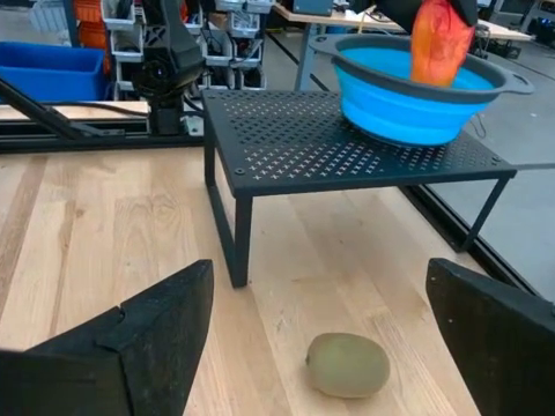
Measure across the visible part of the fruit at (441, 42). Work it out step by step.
Real span ≈ 5.8 cm
Endpoints: (411, 37), (468, 48)
Apparent span = √((468 − 411)² + (48 − 37)²) = 58 px
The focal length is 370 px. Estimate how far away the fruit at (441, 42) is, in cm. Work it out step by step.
Distance = focal length × real span / apparent span = 370 × 5.8 / 58 = 37.0 cm
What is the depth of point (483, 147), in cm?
44.4
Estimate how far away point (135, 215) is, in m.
0.47
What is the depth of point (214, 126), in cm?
39.7
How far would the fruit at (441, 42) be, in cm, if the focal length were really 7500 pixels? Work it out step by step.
Distance = focal length × real span / apparent span = 7500 × 5.8 / 58 = 750.0 cm
